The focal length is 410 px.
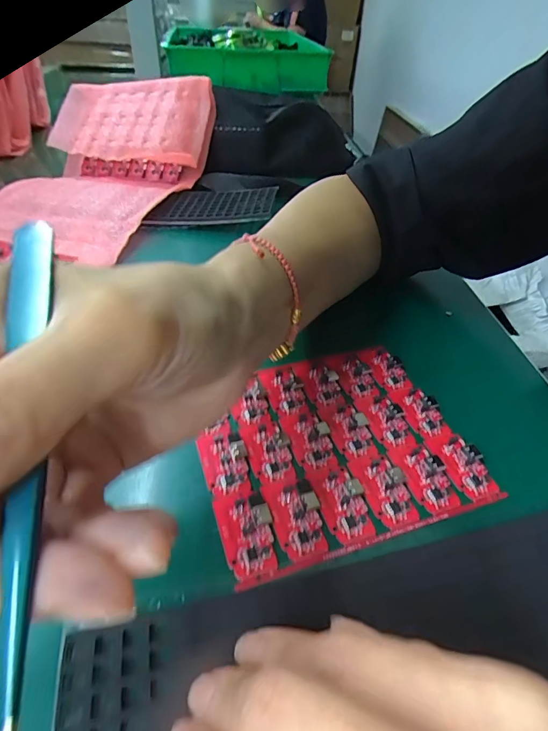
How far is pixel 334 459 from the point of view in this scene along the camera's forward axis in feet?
0.667

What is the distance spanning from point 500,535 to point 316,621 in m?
0.088

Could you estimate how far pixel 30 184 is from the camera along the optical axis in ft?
1.375

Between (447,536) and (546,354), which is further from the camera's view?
(546,354)

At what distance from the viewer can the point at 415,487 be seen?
0.638ft

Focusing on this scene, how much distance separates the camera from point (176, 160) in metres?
0.435

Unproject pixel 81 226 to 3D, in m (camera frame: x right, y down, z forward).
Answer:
(-0.172, -0.124, 0.370)

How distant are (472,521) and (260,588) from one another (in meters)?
0.097

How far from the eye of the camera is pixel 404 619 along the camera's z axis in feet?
0.488

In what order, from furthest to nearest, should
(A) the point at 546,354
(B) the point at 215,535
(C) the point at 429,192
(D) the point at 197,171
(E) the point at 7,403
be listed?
(A) the point at 546,354 → (D) the point at 197,171 → (C) the point at 429,192 → (B) the point at 215,535 → (E) the point at 7,403

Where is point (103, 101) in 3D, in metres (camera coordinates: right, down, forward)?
(-0.198, -0.306, 0.480)

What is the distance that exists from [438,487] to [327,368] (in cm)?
9.2

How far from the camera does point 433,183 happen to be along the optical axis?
252 millimetres

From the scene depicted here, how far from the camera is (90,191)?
16.01 inches

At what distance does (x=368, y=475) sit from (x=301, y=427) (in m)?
0.041

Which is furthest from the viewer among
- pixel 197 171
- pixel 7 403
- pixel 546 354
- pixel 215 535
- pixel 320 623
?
pixel 546 354

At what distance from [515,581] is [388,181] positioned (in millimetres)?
234

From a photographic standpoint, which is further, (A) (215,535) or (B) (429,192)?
(B) (429,192)

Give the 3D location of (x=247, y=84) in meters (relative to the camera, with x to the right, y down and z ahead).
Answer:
(-0.064, -0.692, 1.019)

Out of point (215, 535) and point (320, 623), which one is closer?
point (320, 623)

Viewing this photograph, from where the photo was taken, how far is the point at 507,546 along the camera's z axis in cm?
17.1

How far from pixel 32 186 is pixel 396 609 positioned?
1.553ft

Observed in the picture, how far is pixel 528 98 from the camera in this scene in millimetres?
211
